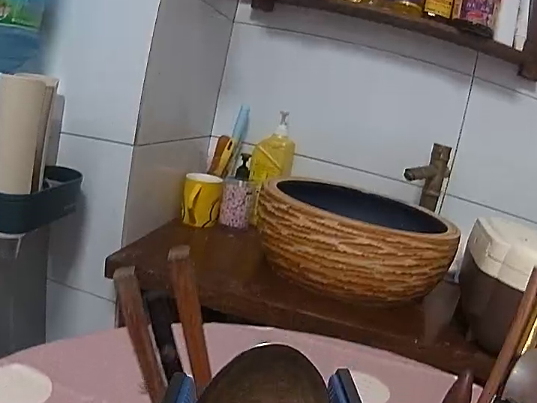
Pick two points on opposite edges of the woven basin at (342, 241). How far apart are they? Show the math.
Physical size ~ 33.3 cm
Opposite edges: (258, 216), (445, 272)
Size in the image = sqrt((445 - 258)**2 + (272 - 216)**2) = 195 px
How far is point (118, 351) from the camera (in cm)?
49.0
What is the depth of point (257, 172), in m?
1.035
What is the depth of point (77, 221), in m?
0.810
